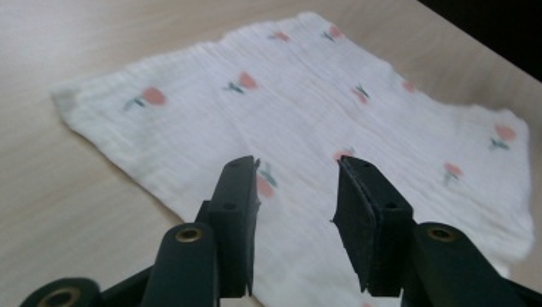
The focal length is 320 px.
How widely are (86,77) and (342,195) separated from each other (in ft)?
0.630

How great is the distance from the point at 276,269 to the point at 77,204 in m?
0.108

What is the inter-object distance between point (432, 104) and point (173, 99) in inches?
9.92

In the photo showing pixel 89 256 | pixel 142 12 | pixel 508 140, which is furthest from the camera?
pixel 508 140

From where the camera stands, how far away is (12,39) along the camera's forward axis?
210 mm

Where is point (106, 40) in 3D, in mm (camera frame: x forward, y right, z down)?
(236, -123, -84)

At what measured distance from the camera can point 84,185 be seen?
0.545 feet

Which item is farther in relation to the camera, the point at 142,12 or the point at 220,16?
the point at 220,16

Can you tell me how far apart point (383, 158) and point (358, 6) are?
25.1 centimetres

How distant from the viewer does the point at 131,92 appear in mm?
214

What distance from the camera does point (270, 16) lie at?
328 mm

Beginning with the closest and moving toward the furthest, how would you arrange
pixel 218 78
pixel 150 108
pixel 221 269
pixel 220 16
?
pixel 221 269, pixel 150 108, pixel 218 78, pixel 220 16

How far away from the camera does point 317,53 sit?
313mm

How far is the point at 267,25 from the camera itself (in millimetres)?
315

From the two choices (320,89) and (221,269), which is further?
(320,89)

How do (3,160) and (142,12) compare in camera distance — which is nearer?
(3,160)

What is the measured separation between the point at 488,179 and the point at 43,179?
1.074 ft

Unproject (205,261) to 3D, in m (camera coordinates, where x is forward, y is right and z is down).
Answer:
(0.061, -0.013, 0.021)

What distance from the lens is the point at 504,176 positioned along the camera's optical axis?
0.287m

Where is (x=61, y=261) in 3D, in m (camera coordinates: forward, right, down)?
(0.142, -0.096, 0.050)

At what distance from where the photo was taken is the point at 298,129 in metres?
0.241

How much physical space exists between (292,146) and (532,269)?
7.62 inches

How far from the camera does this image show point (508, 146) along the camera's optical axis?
32.0 centimetres
